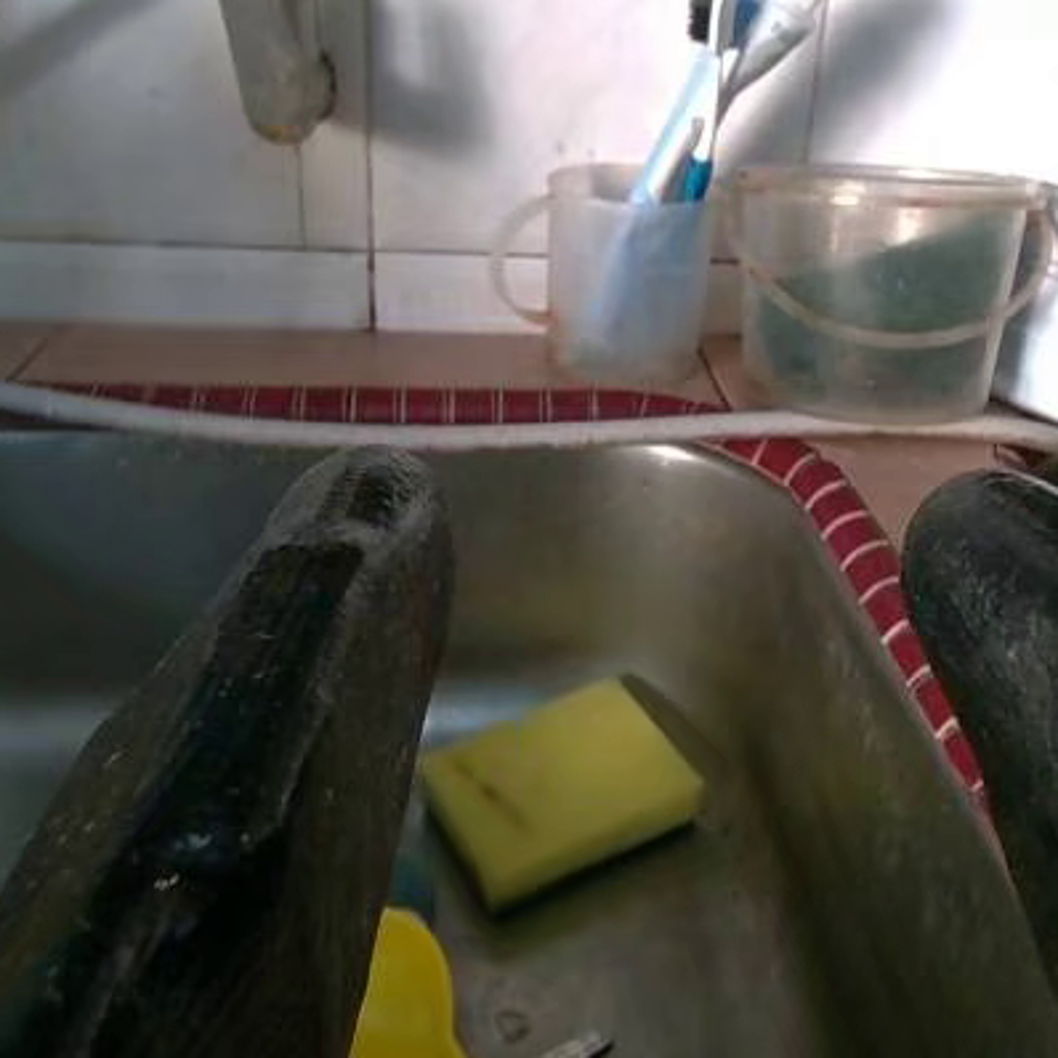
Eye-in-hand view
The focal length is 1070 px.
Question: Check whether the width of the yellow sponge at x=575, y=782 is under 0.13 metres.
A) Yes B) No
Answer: A

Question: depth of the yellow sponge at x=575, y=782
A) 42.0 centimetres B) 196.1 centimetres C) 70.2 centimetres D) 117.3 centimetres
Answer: A

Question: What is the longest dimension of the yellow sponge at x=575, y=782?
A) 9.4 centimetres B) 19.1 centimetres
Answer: A

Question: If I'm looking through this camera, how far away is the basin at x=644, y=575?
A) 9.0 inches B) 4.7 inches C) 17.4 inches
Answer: C

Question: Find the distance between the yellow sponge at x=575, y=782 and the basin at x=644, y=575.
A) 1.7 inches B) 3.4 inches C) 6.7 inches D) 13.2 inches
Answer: B

